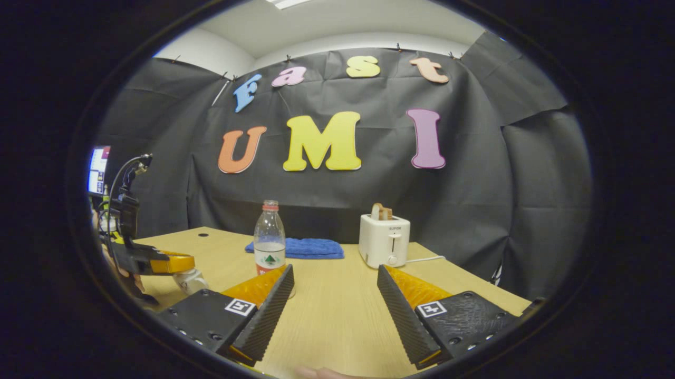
### Work out how far the point at (348, 275) is from the camera's viewpoint.
Options: 292 mm | 417 mm | 594 mm
417 mm

### Work out how far the point at (346, 139) is from the camera's viewpoint.
Options: 696 mm | 1204 mm | 3603 mm | 2082 mm
696 mm

### Work out how far the point at (214, 179) is from the camera's viewpoint.
Options: 419 mm | 811 mm
811 mm

